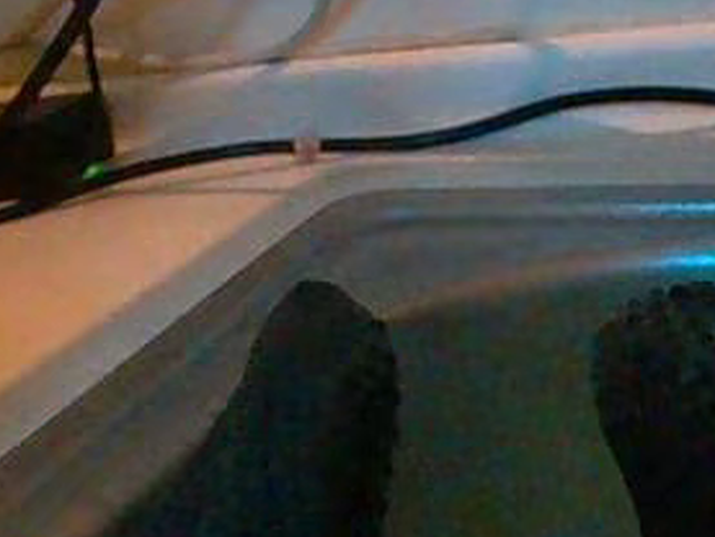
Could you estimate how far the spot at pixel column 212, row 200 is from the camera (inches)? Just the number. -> 15.5
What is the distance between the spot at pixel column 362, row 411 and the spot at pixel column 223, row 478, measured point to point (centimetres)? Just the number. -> 1.7
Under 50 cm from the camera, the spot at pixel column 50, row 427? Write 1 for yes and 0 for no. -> 1
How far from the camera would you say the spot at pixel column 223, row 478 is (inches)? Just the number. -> 2.9
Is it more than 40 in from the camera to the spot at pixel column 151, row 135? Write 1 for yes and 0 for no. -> 0
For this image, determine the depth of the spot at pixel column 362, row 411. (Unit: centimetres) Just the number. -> 8.7
